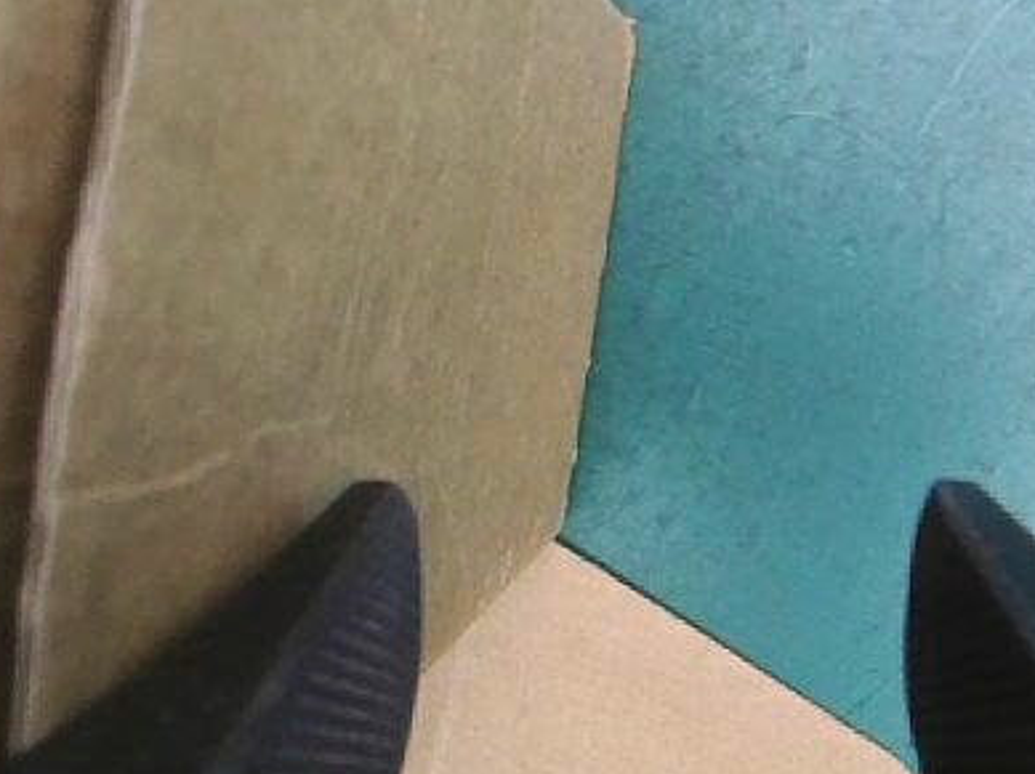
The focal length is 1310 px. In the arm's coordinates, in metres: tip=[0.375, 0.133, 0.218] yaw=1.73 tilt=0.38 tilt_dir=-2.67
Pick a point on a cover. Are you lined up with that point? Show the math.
Cover: at (661, 772)
Spot straight below the gripper: (728, 393)
Error right in the image ≈ -0.012 m
Error up in the image ≈ -0.075 m
Image right, in the arm's axes = (cos(yaw), sin(yaw)) = (cos(1.73), sin(1.73)) = (-0.159, 0.987)
Image up, in the arm's axes = (-sin(yaw), cos(yaw)) = (-0.987, -0.159)
Move = error right × image right + error up × image up = -0.012 × (-0.159, 0.987) + (-0.075) × (-0.987, -0.159) = (0.076, 0.000) m
Target = tip + move = (0.375, 0.133) + (0.076, 0.000) = (0.451, 0.133) m
Length of the move = √(0.076² + 0.000²) = 0.076 m
Lined up (within 0.02 m)? 0.076 ≥ 0.02, so no
